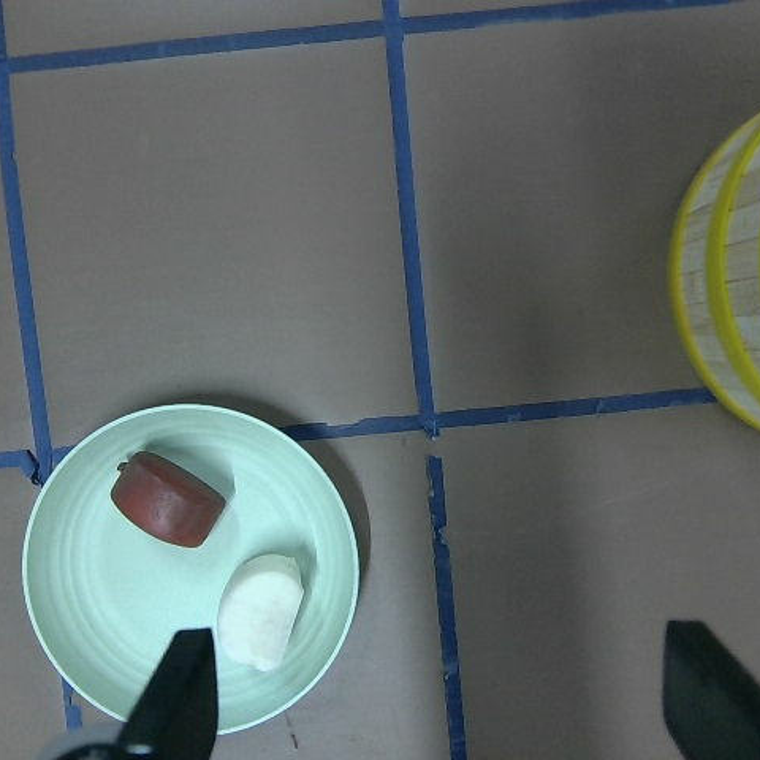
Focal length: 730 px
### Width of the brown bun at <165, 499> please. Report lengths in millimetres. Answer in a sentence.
The real width of the brown bun at <165, 499> is roughly 39 millimetres.

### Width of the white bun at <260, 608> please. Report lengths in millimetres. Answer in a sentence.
The real width of the white bun at <260, 608> is roughly 44 millimetres.

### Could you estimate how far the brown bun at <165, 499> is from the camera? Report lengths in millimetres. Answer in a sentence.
In camera coordinates, the brown bun at <165, 499> has a depth of 415 millimetres.

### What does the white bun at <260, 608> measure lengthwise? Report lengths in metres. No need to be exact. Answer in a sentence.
At its longest, the white bun at <260, 608> measures roughly 0.06 metres.

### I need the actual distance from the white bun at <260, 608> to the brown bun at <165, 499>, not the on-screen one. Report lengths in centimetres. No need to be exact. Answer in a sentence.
Measured point to point, the white bun at <260, 608> and the brown bun at <165, 499> are 8 centimetres apart.

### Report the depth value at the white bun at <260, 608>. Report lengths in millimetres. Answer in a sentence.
In this image, the depth of the white bun at <260, 608> is roughly 420 millimetres.

